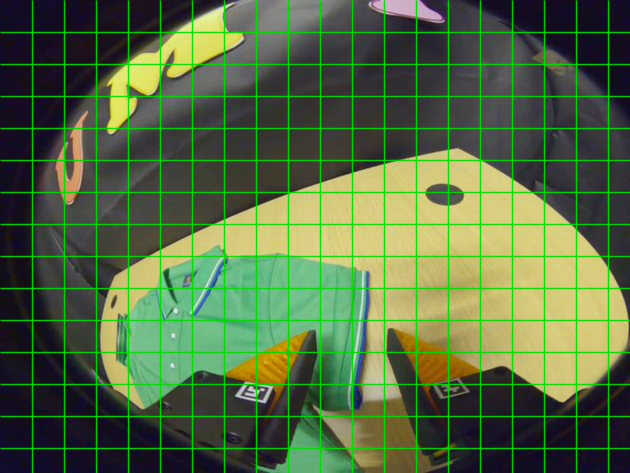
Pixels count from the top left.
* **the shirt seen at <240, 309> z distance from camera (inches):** 8.6
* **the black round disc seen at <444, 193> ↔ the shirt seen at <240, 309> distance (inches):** 12.3
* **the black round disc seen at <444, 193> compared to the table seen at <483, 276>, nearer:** table
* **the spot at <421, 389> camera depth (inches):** 2.3
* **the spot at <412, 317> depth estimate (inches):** 5.9
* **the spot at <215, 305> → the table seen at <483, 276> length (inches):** 12.1
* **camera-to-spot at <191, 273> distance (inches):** 12.4
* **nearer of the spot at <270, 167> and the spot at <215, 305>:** spot at <215, 305>
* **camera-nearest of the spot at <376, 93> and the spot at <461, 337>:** spot at <461, 337>
